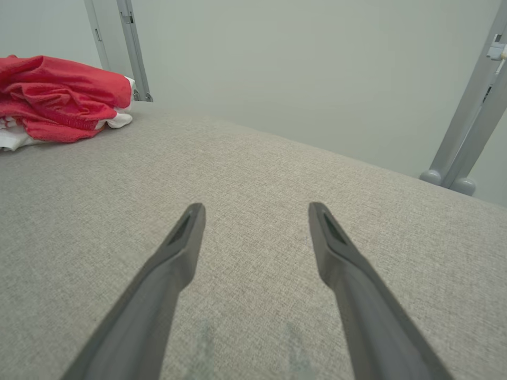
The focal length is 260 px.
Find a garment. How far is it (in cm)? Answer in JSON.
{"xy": [42, 101], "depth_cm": 32.6}
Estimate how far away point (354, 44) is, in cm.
54.2
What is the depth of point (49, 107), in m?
0.333
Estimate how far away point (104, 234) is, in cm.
21.3
